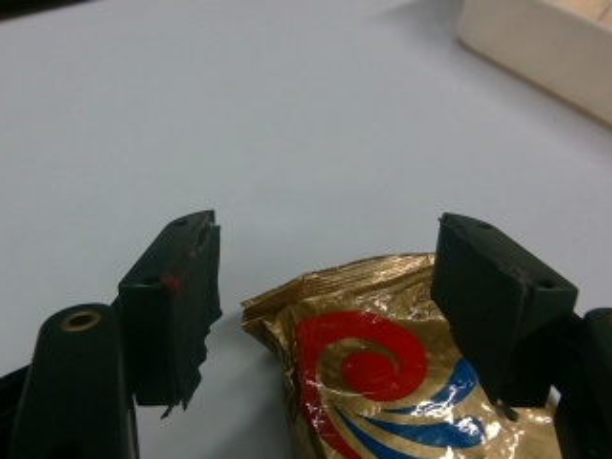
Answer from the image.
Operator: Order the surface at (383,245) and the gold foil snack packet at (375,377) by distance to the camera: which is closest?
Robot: It looks like the gold foil snack packet at (375,377) is nearer.
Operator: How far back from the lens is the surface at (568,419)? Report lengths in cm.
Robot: Roughly 6.9 centimeters from the viewpoint.
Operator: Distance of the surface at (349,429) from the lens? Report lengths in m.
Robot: Maybe 0.110 meters.
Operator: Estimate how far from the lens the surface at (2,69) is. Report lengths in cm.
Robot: 21.8 centimeters.
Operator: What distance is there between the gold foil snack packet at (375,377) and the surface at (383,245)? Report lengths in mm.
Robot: Somewhere around 74 millimeters.
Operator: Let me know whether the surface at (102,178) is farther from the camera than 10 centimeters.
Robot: yep
